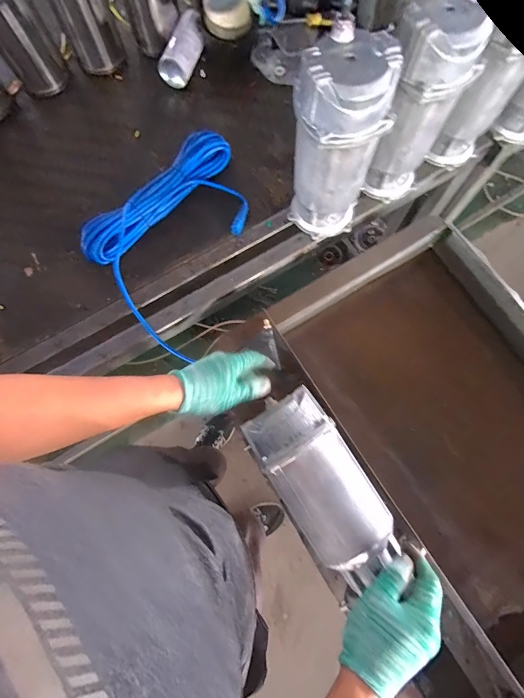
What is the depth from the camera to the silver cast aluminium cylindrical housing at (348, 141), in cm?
57.7
